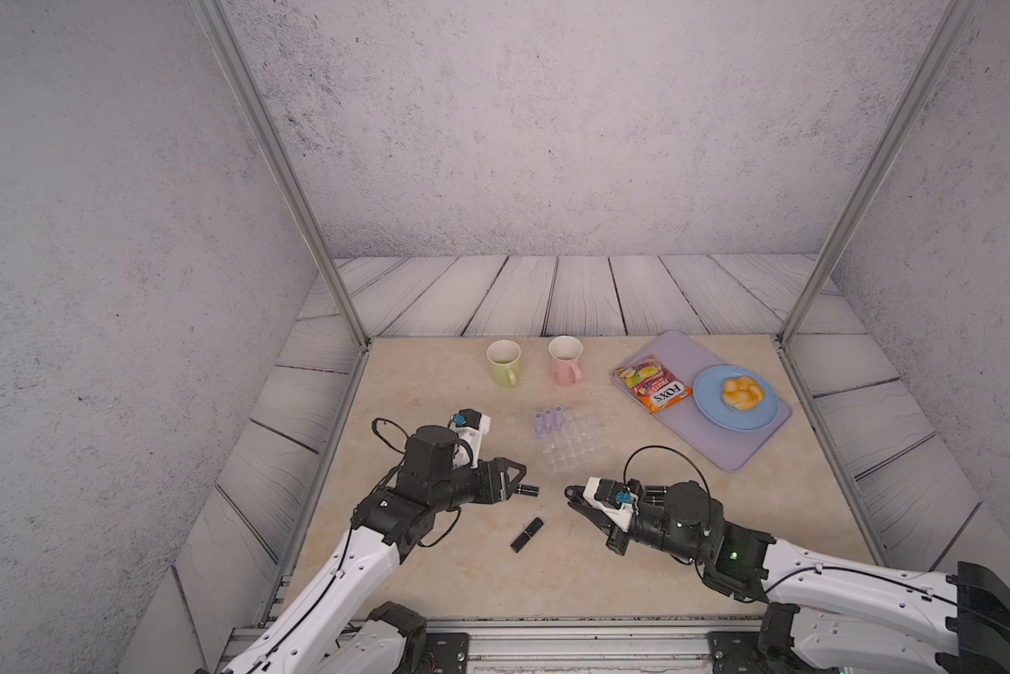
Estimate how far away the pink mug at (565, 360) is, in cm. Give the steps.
Physical span ≈ 12.8 cm
Edge pixels: (565, 334), (565, 387)
Span in the image = 387 - 334 = 53 px
Focal length ≈ 450 px
Depth = focal length · physical span / span in the image = 450 · 12.8 / 53 = 108.7 cm
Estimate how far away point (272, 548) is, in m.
0.882
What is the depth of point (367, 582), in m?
0.497
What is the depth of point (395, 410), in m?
1.094
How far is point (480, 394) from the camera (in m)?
1.113
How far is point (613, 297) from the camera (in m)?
1.166
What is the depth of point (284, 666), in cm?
41.5
